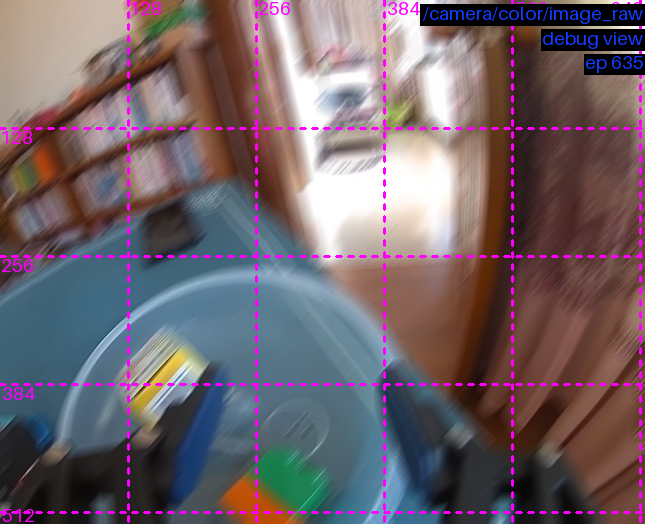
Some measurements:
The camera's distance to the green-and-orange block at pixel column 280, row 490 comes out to 11.6 cm.
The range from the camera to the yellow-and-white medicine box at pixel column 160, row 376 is 14.2 cm.
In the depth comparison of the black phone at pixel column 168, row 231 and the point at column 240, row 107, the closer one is the black phone at pixel column 168, row 231.
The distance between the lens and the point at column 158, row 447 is 6.4 cm.
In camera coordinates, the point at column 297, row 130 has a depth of 218.9 cm.
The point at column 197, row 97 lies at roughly 91.5 cm from the camera.
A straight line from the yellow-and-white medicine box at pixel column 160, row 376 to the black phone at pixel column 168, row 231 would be 31.1 cm long.
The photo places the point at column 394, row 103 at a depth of 414.3 cm.
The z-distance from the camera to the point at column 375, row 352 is 17.0 cm.
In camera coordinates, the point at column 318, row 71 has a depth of 368.7 cm.
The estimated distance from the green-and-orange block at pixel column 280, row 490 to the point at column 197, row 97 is 109.7 cm.
